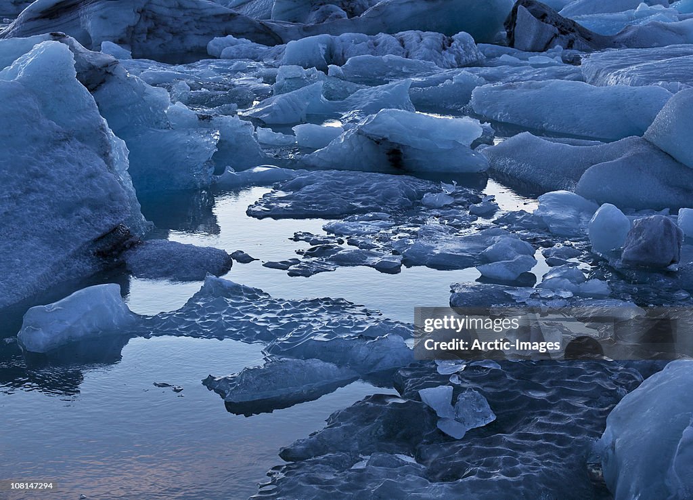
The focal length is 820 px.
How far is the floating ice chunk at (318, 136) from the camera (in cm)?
597.7
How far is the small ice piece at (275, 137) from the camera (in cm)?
616.4
